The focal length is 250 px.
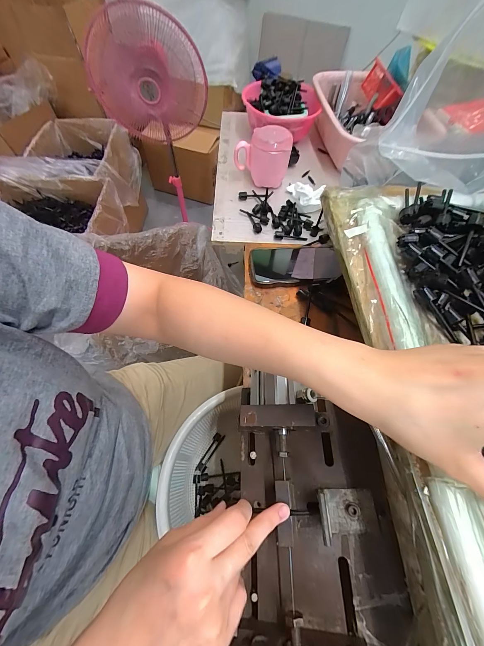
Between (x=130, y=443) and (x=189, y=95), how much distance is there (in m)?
0.990

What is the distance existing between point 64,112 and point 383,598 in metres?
2.087

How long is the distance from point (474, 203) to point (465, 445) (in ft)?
1.104

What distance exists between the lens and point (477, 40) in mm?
528

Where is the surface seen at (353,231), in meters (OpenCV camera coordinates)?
(0.133, -0.109, 0.304)

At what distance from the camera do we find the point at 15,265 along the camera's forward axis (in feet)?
0.544

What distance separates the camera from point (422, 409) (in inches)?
5.71

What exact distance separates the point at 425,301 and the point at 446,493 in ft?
0.540

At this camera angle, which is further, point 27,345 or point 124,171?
point 124,171

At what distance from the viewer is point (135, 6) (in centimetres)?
64.6

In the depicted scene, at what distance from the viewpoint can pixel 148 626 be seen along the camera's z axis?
161 mm

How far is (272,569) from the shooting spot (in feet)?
0.806

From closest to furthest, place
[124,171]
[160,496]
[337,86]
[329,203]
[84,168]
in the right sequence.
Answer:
[329,203]
[160,496]
[337,86]
[84,168]
[124,171]

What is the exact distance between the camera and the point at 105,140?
121.7 centimetres

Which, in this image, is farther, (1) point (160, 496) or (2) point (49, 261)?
(1) point (160, 496)

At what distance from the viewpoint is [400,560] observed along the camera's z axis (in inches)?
8.81

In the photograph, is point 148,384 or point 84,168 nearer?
point 148,384

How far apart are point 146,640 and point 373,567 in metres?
0.188

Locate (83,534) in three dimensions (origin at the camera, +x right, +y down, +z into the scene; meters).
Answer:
(-0.164, 0.220, 0.265)

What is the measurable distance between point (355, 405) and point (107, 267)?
0.709ft

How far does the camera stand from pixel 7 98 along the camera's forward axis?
4.277ft

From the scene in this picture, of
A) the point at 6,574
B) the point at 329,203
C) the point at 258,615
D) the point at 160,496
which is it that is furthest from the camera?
the point at 160,496

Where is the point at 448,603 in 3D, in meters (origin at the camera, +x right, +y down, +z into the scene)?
(0.128, 0.173, 0.157)
